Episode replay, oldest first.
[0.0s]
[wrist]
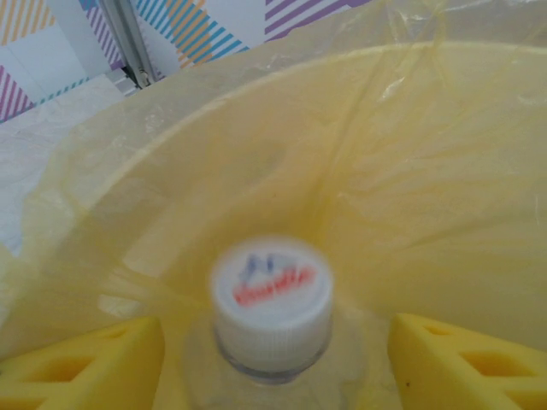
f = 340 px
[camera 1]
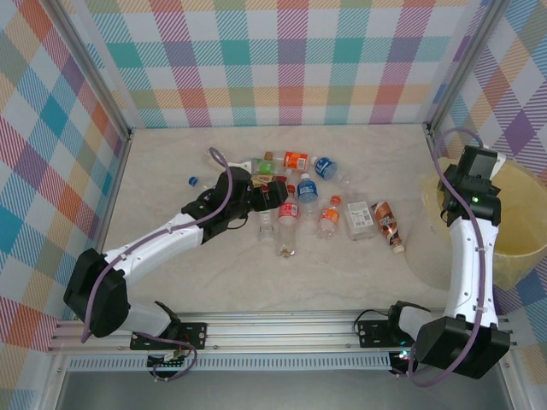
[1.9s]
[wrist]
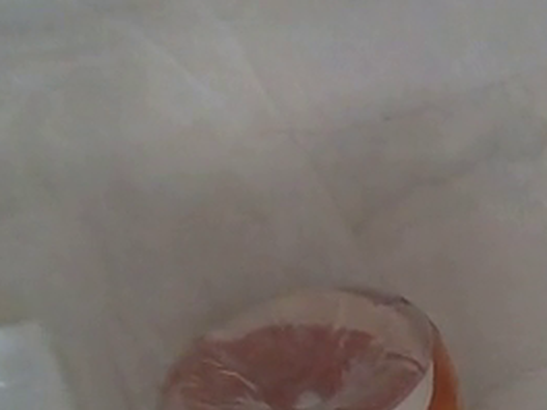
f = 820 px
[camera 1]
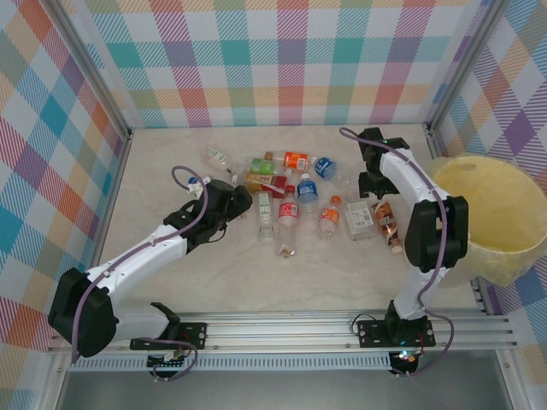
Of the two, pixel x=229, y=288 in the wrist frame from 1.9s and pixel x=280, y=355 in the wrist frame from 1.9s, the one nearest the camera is pixel x=280, y=355 in the wrist frame from 1.9s.
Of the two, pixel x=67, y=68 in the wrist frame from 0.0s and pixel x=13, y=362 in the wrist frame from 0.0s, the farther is pixel x=67, y=68 in the wrist frame from 0.0s.
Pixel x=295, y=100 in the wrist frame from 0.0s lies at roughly 5 inches from the camera.
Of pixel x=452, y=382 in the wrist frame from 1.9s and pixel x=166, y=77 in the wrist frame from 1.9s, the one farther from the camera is pixel x=166, y=77 in the wrist frame from 1.9s.
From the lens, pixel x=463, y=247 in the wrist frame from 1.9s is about 8 inches away.
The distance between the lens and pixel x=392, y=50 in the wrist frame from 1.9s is 7 inches.
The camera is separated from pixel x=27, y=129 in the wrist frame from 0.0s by 18 inches.
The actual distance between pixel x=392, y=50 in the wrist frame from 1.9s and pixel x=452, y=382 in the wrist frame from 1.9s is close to 3 inches.
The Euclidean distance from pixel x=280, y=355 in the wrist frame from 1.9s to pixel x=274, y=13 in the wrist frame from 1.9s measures 3 inches.
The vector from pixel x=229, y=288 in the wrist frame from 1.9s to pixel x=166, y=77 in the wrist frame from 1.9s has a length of 2 inches.
